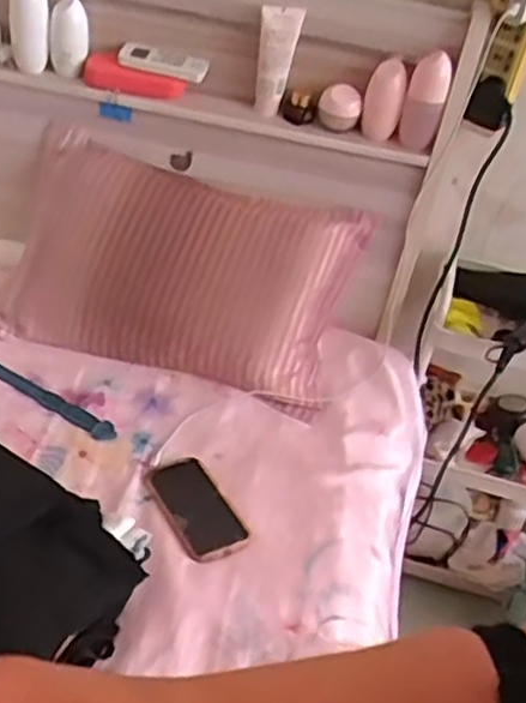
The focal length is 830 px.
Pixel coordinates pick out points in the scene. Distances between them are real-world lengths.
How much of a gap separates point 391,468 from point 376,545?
0.468 ft

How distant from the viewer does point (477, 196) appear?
4.793 ft

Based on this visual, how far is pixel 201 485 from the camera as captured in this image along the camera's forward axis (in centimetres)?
109.2

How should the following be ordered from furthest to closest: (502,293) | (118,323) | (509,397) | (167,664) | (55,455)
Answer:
1. (509,397)
2. (502,293)
3. (118,323)
4. (55,455)
5. (167,664)

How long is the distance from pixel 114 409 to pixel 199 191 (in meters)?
0.37

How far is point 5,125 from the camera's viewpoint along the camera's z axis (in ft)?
4.29

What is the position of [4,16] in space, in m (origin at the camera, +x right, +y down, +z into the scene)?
(-0.396, -0.512, 1.264)

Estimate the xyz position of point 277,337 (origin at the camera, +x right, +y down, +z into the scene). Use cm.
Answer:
(2.1, -2.1, 127.2)

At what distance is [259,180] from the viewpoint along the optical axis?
4.499 ft

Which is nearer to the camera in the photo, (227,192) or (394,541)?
(394,541)

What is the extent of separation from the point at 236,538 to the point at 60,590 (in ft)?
0.82

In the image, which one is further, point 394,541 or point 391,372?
point 391,372

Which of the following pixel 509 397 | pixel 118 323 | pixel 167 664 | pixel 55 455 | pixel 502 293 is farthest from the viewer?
pixel 509 397

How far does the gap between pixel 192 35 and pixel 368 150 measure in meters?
0.33

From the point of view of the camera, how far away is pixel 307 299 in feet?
4.17

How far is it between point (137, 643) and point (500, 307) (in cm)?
86.2

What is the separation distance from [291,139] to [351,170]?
108 mm

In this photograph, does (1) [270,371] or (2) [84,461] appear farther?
(1) [270,371]

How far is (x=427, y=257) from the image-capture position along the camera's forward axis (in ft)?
5.06

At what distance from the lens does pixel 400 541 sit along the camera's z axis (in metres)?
1.15

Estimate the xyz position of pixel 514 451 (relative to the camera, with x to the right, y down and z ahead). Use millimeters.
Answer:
(473, 190, 1576)

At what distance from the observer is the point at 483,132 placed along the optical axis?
1352 millimetres

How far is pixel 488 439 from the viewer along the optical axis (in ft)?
5.18
